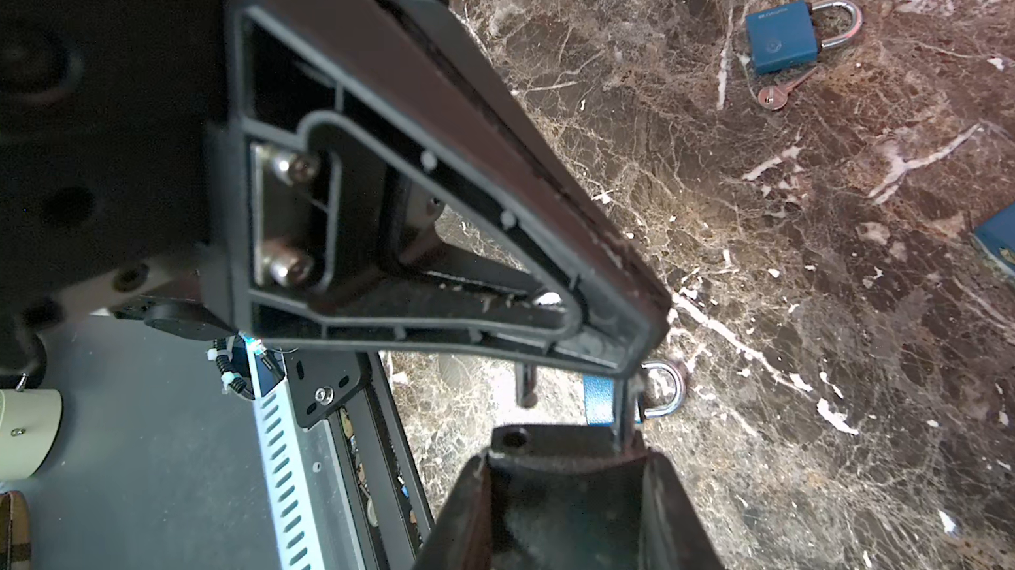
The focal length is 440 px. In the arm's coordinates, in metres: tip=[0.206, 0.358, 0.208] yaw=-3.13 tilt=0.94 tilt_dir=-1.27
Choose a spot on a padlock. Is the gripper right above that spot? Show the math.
Padlock: pixel (785, 45)
Going straight down, the gripper lands at: (556, 478)
Error right in the image ≈ 0.103 m
Error up in the image ≈ 0.237 m
Image right, in the arm's axes = (cos(yaw), sin(yaw)) = (cos(-3.13), sin(-3.13)) = (-1.000, -0.012)
Image up, in the arm's axes = (-sin(yaw), cos(yaw)) = (0.012, -1.000)
Move = error right × image right + error up × image up = 0.103 × (-1.000, -0.012) + 0.237 × (0.012, -1.000) = (-0.100, -0.238) m
New position = tip + move = (0.206, 0.358) + (-0.100, -0.238) = (0.106, 0.120) m
Distance to move = √((-0.100)² + (-0.238)²) = 0.258 m
Lined up (within 0.02 m)? 0.258 ≥ 0.02, so no
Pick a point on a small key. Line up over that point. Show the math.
Small key: pixel (772, 96)
Going straight down, the gripper lands at: (556, 478)
Error right in the image ≈ 0.090 m
Error up in the image ≈ 0.210 m
Image right, in the arm's axes = (cos(yaw), sin(yaw)) = (cos(-3.13), sin(-3.13)) = (-1.000, -0.012)
Image up, in the arm's axes = (-sin(yaw), cos(yaw)) = (0.012, -1.000)
Move = error right × image right + error up × image up = 0.090 × (-1.000, -0.012) + 0.210 × (0.012, -1.000) = (-0.087, -0.211) m
New position = tip + move = (0.206, 0.358) + (-0.087, -0.211) = (0.119, 0.147) m
Distance to move = √((-0.087)² + (-0.211)²) = 0.228 m
Lined up before the move (within 0.02 m)? 0.228 ≥ 0.02, so no
